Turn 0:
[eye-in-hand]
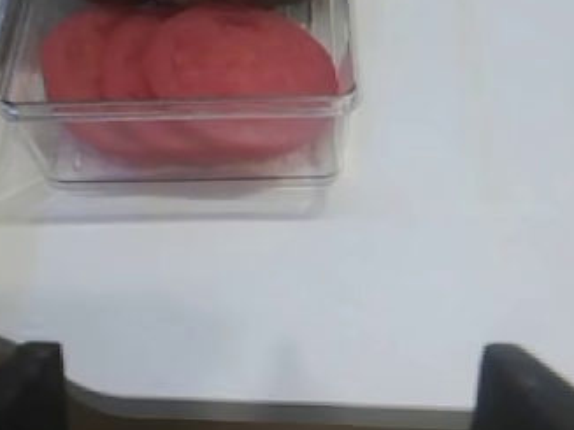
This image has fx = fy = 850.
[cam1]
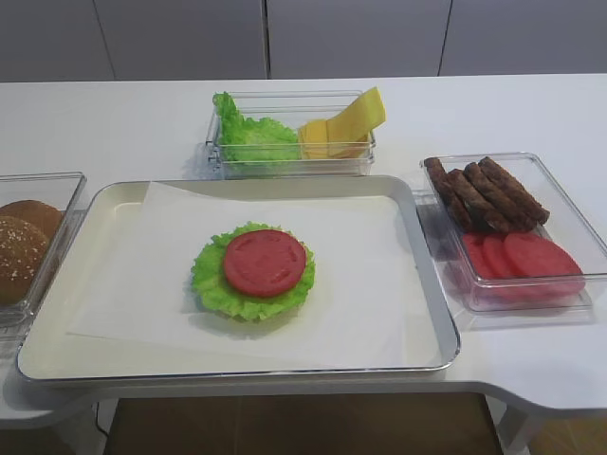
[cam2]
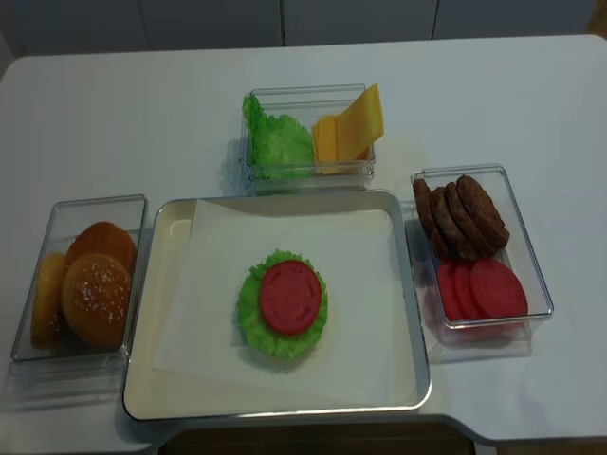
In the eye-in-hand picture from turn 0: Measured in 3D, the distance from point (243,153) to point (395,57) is 9.7 cm.
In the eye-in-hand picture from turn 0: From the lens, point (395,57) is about 38.5 cm away.
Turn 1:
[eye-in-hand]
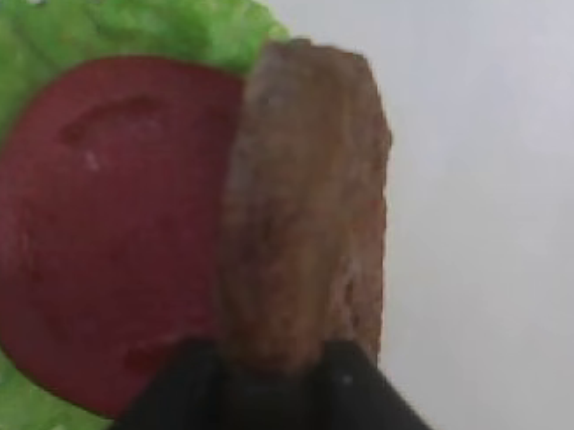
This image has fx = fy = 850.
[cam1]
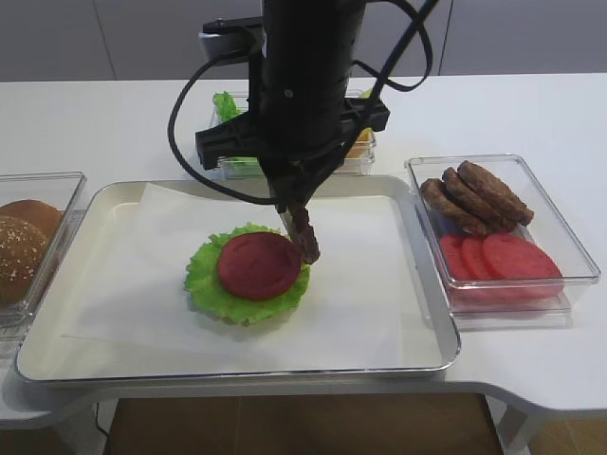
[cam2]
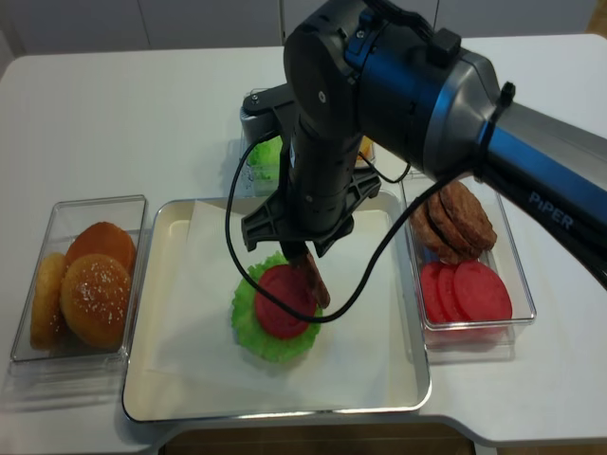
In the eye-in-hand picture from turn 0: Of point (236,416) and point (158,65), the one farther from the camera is point (158,65).
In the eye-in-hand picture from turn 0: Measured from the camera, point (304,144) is 33.9 cm away.
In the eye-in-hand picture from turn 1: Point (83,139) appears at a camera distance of 18.6 cm.
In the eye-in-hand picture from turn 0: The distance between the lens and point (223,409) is 29.4 cm.
